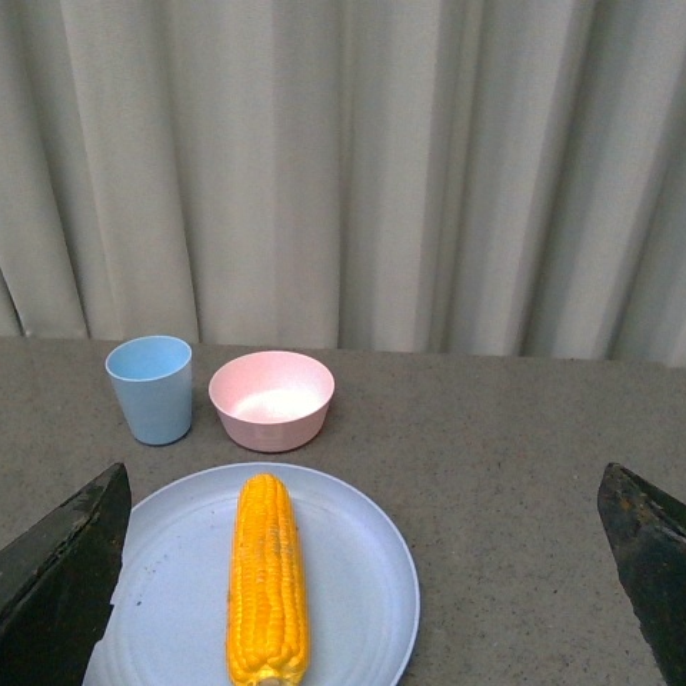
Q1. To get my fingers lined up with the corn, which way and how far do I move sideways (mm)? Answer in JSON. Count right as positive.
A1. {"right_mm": -32}

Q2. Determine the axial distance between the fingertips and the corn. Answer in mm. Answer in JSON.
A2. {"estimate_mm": 131}

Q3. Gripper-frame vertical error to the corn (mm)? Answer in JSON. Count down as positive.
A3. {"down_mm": 230}

